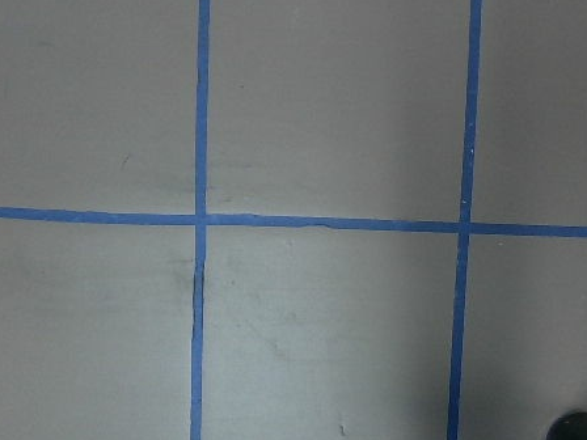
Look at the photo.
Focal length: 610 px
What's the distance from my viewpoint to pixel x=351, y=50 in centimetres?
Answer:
54.9 cm
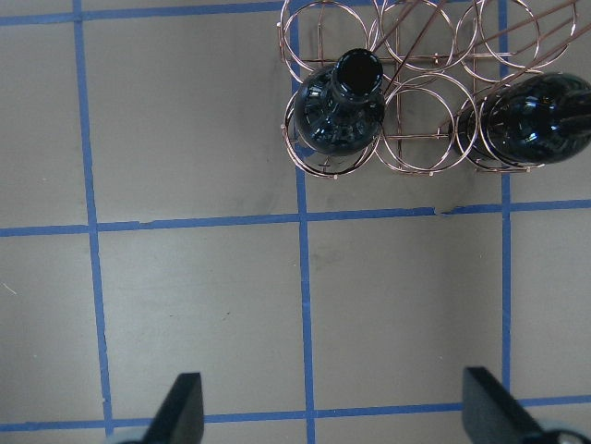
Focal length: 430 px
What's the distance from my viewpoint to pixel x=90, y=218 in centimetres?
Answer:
49.5 cm
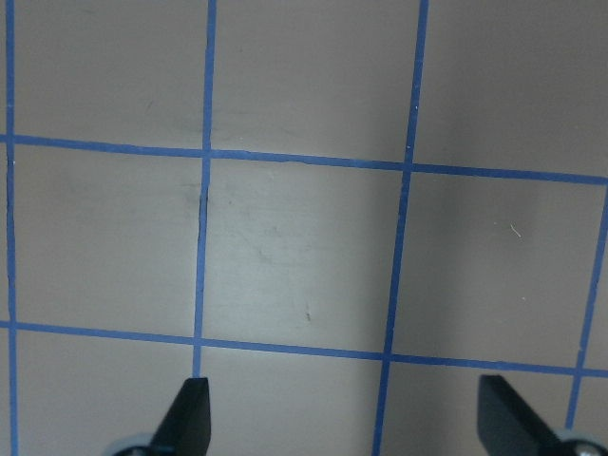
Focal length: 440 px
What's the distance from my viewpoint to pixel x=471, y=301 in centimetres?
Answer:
54.0 cm
